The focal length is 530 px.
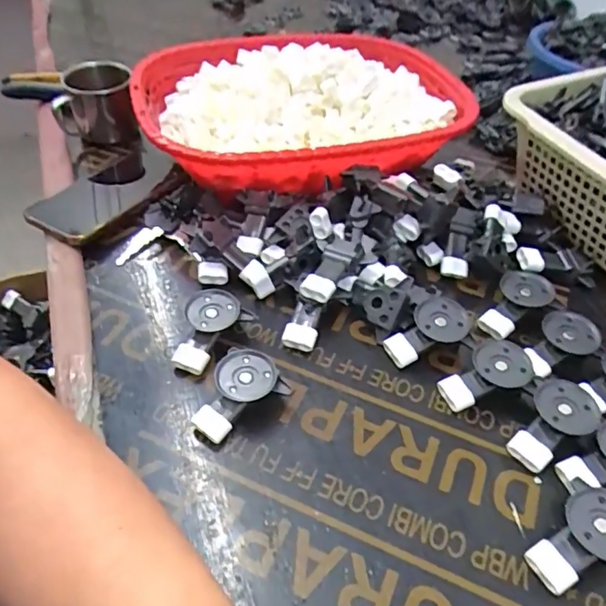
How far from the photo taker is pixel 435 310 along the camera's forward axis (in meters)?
0.430

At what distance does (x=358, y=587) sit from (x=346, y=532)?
0.107 feet

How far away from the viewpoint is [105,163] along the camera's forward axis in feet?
1.965

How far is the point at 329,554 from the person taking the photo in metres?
0.324

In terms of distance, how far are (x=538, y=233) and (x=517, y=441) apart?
0.788ft

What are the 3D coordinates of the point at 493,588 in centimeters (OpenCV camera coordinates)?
(11.3, 17.0, 31.6)

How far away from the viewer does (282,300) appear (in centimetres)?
46.7

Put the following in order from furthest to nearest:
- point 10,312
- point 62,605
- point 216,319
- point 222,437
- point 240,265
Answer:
1. point 10,312
2. point 240,265
3. point 216,319
4. point 222,437
5. point 62,605

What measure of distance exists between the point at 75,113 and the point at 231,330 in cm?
38.2

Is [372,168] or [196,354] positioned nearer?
[196,354]

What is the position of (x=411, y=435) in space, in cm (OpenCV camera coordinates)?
(7.8, 9.5, 38.1)

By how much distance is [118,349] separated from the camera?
423mm

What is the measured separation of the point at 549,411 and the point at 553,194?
0.820 ft

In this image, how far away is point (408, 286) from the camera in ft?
1.446

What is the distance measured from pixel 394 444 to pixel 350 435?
3.2 cm

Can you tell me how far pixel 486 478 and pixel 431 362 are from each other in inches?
3.97

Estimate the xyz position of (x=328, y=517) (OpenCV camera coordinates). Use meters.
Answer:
(0.016, 0.137, 0.340)

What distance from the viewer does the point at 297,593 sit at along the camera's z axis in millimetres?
309

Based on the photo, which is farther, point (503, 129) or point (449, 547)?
point (503, 129)

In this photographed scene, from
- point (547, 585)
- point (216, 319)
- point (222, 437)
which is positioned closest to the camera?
point (547, 585)

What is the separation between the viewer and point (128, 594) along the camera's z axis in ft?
0.799

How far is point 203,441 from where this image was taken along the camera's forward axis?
37.4 cm

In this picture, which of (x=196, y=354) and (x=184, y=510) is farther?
(x=196, y=354)
